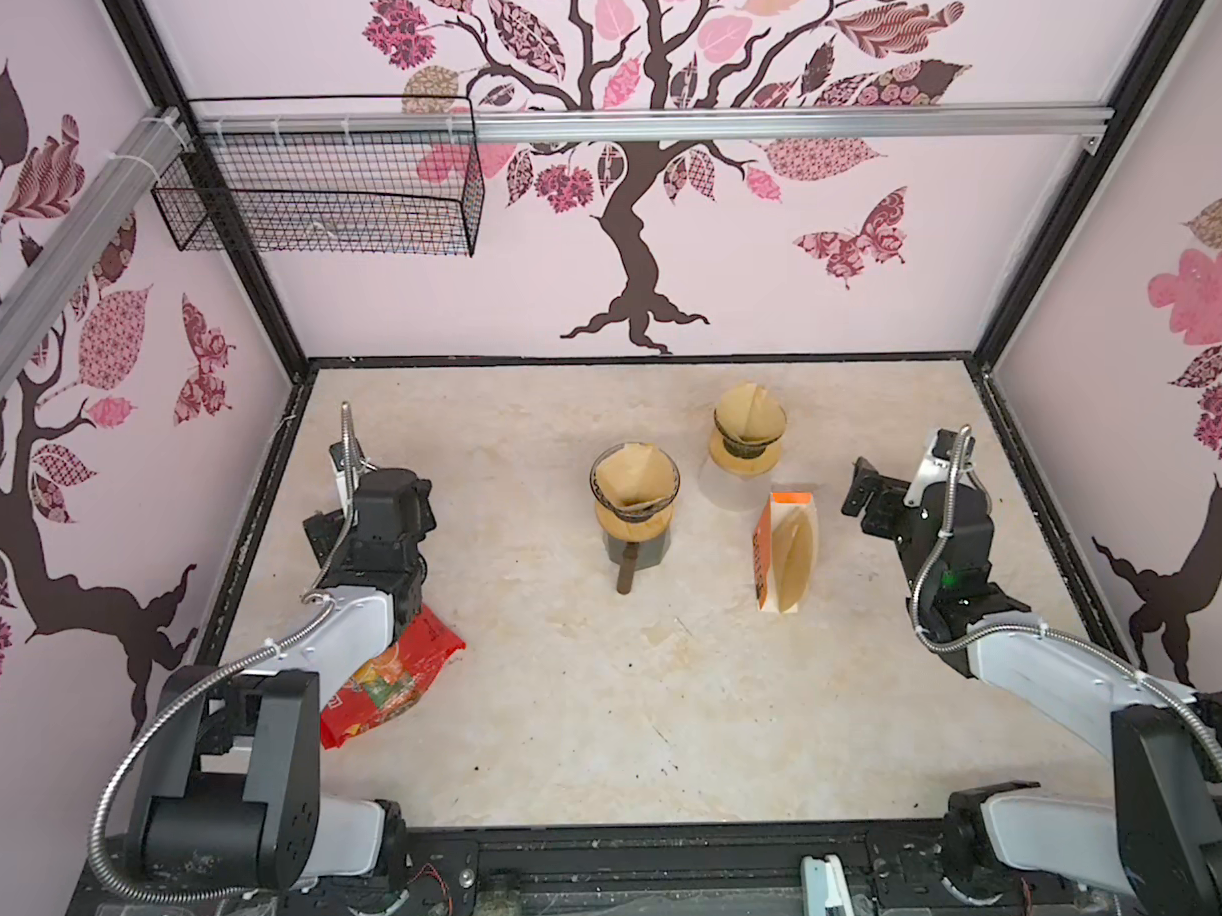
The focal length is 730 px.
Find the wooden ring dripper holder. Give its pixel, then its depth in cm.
(635, 532), 89.5 cm
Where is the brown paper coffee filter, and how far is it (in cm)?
(634, 473), 90.7 cm
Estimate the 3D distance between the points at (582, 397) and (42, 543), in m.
0.728
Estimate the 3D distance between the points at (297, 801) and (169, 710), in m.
0.096
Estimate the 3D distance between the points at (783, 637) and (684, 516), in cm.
21.7
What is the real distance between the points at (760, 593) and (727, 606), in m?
0.046
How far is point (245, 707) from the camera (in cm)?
47.7
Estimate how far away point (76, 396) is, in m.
0.765
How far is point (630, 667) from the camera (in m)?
0.900
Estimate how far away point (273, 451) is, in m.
1.171
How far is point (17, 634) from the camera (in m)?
0.678
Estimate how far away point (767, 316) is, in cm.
123.0
